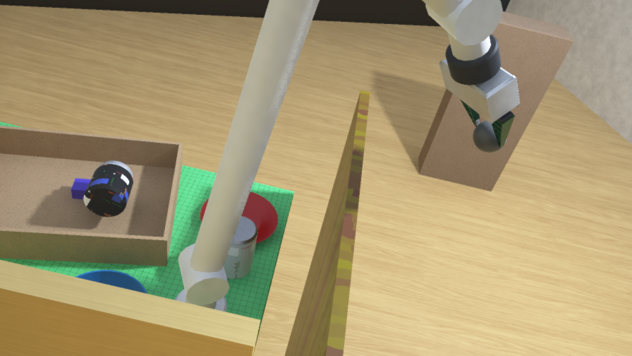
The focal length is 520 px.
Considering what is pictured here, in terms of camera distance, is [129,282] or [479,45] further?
[129,282]

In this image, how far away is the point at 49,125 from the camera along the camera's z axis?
2513 millimetres

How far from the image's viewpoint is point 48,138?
1147 mm

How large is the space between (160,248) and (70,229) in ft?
0.674

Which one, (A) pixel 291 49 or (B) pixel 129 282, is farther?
(B) pixel 129 282

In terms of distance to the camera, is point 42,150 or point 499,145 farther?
point 42,150

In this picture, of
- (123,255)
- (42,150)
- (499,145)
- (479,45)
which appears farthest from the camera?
(42,150)

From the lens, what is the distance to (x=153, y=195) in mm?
1156

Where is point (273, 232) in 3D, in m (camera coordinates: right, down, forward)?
(-0.091, 0.116, 1.119)

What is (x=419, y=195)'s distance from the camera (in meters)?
2.656

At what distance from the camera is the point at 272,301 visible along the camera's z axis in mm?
1993

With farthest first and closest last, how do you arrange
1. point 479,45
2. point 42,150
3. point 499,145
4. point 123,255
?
1. point 42,150
2. point 123,255
3. point 499,145
4. point 479,45

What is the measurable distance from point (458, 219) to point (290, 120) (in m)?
1.058

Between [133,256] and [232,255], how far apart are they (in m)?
0.191

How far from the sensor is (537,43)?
7.433 feet

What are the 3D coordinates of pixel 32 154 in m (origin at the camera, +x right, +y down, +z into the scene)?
(-0.636, -0.053, 1.172)

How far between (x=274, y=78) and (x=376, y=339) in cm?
153.1

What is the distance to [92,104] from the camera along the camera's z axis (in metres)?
2.703

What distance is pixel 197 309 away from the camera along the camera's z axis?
0.340 m

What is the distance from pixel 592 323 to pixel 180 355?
2.319m

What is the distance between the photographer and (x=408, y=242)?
7.808ft

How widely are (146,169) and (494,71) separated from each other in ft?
2.650

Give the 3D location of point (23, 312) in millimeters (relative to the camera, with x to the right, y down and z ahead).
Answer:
(-189, 87, 338)
